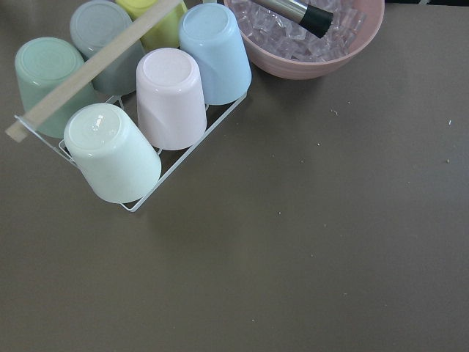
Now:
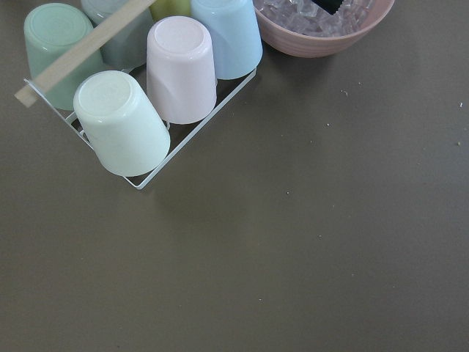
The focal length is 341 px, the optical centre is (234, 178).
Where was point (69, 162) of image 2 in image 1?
[62, 186]
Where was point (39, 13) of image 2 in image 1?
[30, 48]
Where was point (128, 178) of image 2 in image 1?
[120, 203]
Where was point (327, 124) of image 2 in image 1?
[318, 144]
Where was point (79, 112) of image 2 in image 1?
[69, 145]
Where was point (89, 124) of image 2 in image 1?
[79, 157]
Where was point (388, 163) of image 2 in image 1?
[378, 182]
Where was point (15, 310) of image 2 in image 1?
[10, 335]
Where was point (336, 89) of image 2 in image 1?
[326, 108]
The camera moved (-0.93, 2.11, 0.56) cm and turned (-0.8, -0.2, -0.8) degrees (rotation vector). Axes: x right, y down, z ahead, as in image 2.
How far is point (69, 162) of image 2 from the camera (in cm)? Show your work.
Same point in image 1: (62, 186)
Lens distortion: small
Without the rotation = (62, 186) rotated by (0.8, 0.2, 0.8) degrees = (63, 179)
Shift in y = 179 - 162 = 17 px
Pixels from centre = 179 - 178 = 1 px
Depth = (focal length * move down - pixels from centre * move ahead) / shift = (341 * 2.11 - 1 * 0.56) / 17 = (719.51 - 0.56) / 17 = 718.95 / 17 = 42.3 cm
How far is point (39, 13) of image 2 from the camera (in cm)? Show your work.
Same point in image 1: (30, 48)
Lens distortion: small
Without the rotation = (30, 48) rotated by (0.8, 0.2, 0.8) degrees = (32, 40)
Shift in y = 40 - 13 = 27 px
Pixels from centre = 40 - 178 = -138 px
Depth = (focal length * move down - pixels from centre * move ahead) / shift = (341 * 2.11 - (-138) * 0.56) / 27 = (719.51 - (-77.28)) / 27 = 796.79 / 27 = 29.5 cm
